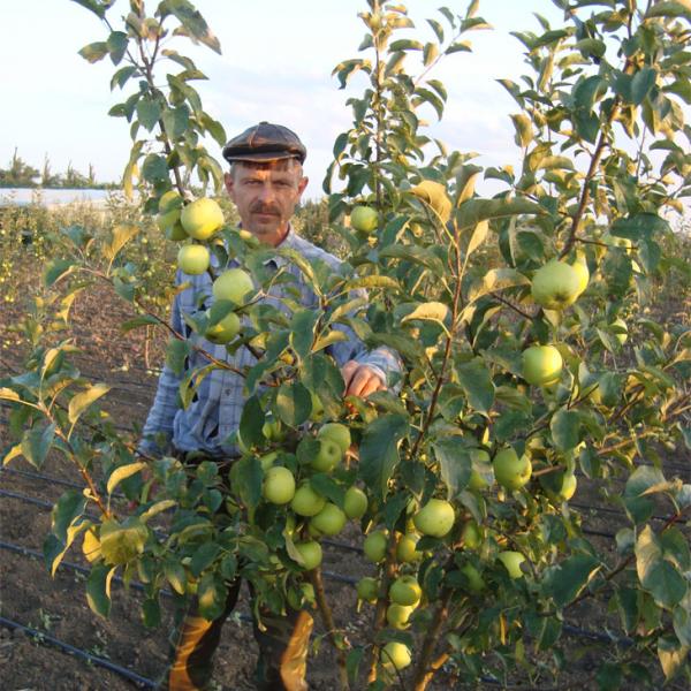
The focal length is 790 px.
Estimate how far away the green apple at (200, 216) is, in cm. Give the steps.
Opposite edges: (180, 219), (225, 219)
Physical span ≈ 6.6 cm
Span in the image = 225 - 180 = 45 px
Depth = focal length · physical span / span in the image = 790 · 6.6 / 45 = 115.9 cm
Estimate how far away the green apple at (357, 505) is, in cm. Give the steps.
Opposite edges: (355, 486), (355, 519)
Physical span ≈ 5.4 cm
Span in the image = 519 - 486 = 33 px
Depth = focal length · physical span / span in the image = 790 · 5.4 / 33 = 129.3 cm
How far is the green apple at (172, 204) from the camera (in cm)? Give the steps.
Opposite edges: (159, 202), (183, 202)
Physical span ≈ 3.7 cm
Span in the image = 183 - 159 = 24 px
Depth = focal length · physical span / span in the image = 790 · 3.7 / 24 = 121.8 cm
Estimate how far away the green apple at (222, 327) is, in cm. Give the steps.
Opposite edges: (207, 338), (238, 316)
Physical span ≈ 5.5 cm
Span in the image = √((238 - 207)² + (338 - 316)²) = 38 px
Depth = focal length · physical span / span in the image = 790 · 5.5 / 38 = 114.3 cm
